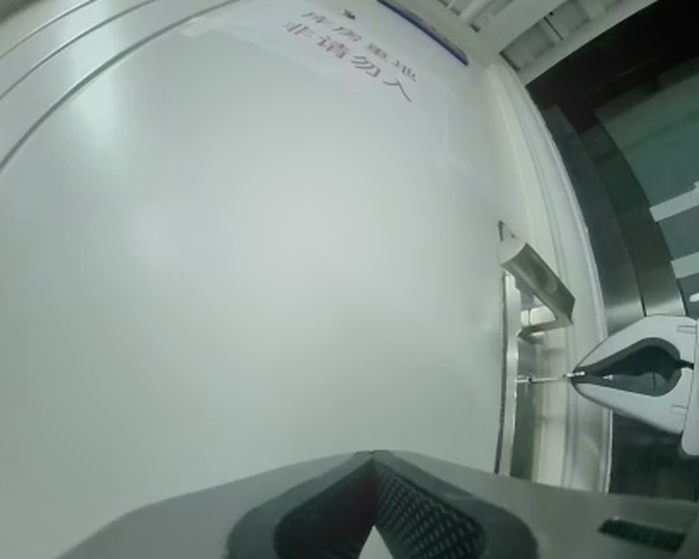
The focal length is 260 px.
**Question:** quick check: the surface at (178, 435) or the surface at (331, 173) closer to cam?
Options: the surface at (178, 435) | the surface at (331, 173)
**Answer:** the surface at (178, 435)

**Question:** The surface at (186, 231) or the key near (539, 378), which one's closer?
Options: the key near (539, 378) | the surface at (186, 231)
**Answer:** the surface at (186, 231)

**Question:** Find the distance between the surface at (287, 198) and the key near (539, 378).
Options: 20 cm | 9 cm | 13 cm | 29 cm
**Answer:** 29 cm

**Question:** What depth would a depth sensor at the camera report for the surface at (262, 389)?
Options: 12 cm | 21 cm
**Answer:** 12 cm

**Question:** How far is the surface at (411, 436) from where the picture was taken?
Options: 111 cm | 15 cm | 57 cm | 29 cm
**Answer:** 15 cm

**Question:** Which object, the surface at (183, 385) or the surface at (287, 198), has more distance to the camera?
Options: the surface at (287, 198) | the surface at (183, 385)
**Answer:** the surface at (287, 198)

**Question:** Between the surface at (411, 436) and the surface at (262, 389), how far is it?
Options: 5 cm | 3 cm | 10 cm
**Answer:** 10 cm

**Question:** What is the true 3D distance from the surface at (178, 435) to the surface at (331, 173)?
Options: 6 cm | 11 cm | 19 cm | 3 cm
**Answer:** 19 cm

